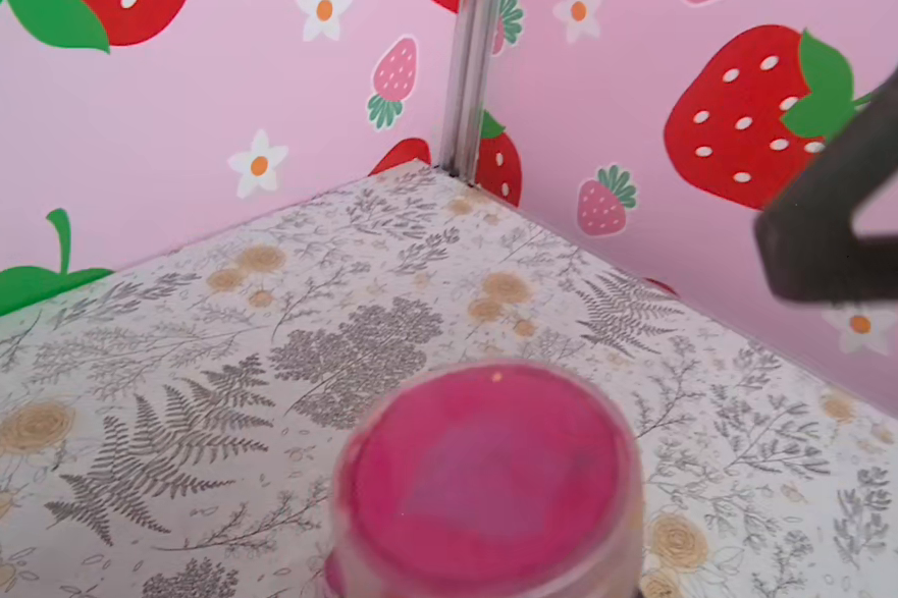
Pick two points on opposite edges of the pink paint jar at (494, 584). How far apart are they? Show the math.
Actual size ≈ 2.8 cm
Opposite edges: (343, 594), (637, 576)
Apparent size = √((637 − 343)² + (594 − 576)²) = 295 px
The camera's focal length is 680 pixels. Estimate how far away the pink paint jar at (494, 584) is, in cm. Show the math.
Depth = focal length × actual size / apparent size = 680 × 2.8 / 295 = 6.5 cm
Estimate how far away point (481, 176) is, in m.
0.841
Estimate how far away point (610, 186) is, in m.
0.730
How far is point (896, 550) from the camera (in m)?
0.447
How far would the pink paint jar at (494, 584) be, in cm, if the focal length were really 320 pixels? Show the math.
Depth = focal length × actual size / apparent size = 320 × 2.8 / 295 = 3.0 cm
